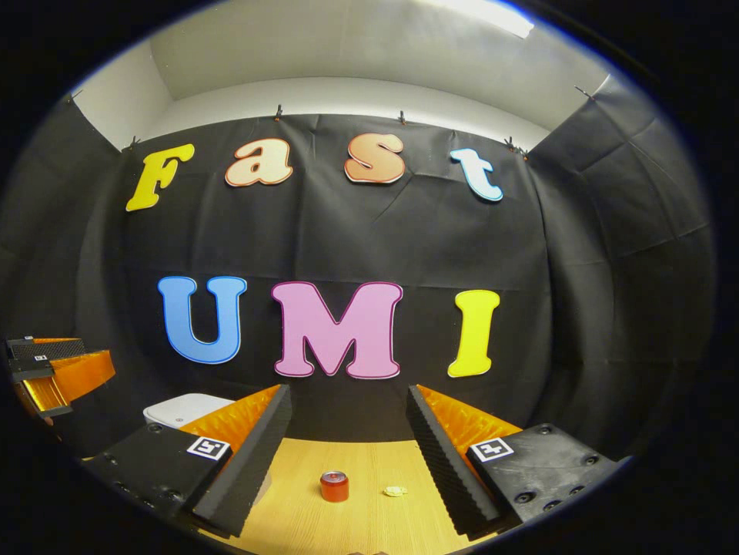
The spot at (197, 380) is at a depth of 23.2 in.
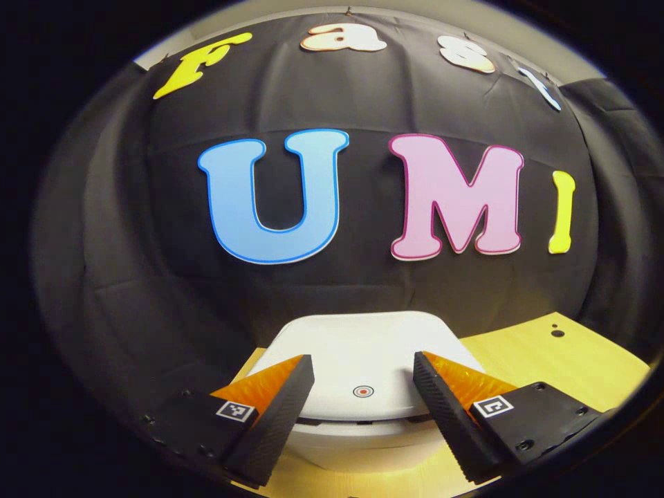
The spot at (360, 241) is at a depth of 18.3 in.
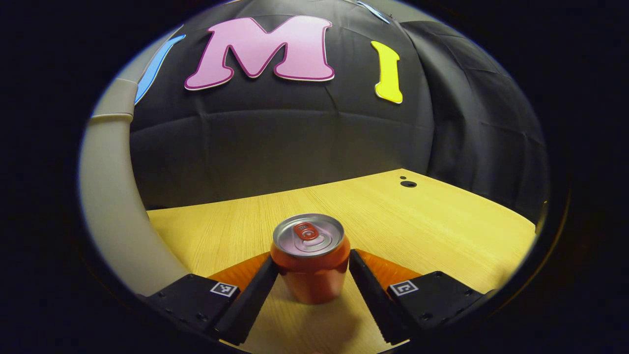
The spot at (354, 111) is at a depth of 15.2 in.
